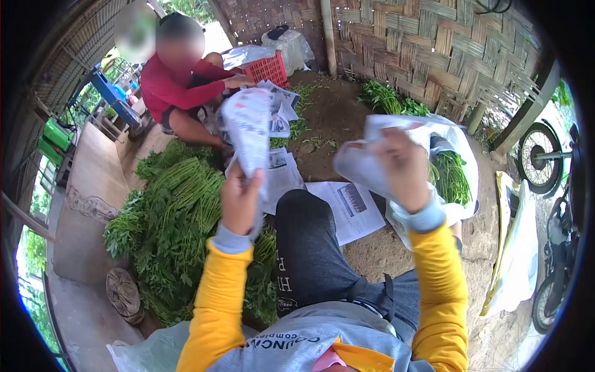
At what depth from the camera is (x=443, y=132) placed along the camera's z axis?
60.4 cm

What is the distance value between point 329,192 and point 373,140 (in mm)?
663

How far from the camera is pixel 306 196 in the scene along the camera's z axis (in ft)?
1.567

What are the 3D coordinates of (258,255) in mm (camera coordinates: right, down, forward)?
(-147, 277, 730)

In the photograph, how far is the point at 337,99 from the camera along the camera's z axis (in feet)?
4.029

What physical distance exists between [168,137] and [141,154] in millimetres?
349

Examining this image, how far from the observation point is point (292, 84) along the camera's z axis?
1.383 metres

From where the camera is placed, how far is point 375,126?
23.0 cm

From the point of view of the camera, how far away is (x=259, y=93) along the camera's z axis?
15.72 inches

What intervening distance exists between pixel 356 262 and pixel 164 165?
3.569 ft

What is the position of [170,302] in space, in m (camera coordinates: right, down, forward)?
(-0.643, 0.595, 0.687)

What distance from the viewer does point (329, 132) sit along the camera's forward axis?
1.094 metres

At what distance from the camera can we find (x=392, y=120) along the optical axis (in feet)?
0.759

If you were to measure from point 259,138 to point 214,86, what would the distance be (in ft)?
2.237

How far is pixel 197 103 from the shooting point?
76.3 centimetres

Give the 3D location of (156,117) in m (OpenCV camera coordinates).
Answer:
(-0.861, -0.435, 0.898)

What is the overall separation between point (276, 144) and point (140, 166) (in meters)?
0.836

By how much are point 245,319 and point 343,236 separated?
1.859 ft
